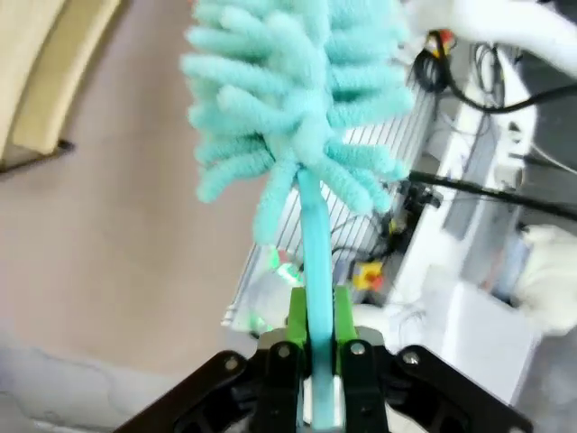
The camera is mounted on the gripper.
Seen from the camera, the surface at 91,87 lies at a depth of 43.3 cm.
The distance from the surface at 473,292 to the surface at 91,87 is 88.8 cm.
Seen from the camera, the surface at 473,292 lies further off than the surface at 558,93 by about 21.7 cm.
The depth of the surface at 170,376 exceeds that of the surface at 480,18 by 15.7 cm.
